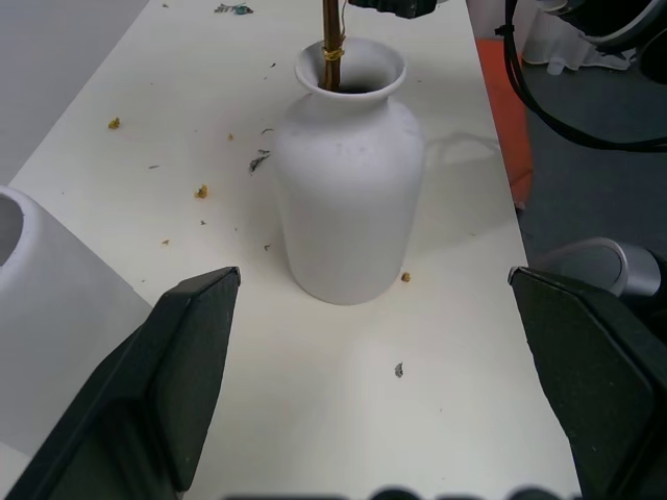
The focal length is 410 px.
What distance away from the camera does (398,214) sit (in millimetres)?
195

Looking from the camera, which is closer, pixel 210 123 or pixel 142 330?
pixel 142 330

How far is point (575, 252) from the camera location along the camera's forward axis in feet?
1.343

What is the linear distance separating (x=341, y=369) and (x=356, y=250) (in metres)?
0.069

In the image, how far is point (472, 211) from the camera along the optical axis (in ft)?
0.957

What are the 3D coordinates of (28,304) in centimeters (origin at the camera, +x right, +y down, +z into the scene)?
(-8.2, 1.4, 10.8)

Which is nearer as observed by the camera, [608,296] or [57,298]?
[608,296]

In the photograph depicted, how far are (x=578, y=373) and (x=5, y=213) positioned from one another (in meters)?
0.160

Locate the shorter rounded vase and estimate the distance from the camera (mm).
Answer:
(348, 182), 173 mm

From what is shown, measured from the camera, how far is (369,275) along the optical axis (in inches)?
8.82

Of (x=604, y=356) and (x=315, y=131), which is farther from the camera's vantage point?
(x=315, y=131)

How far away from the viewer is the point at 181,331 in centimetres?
6.9

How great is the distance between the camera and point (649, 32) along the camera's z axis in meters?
0.274

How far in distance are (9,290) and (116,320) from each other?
0.044m

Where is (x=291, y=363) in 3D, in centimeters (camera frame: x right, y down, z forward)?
(-2.3, 6.1, 22.7)

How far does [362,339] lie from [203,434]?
163 mm

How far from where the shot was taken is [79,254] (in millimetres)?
132

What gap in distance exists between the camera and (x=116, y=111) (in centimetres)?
35.9
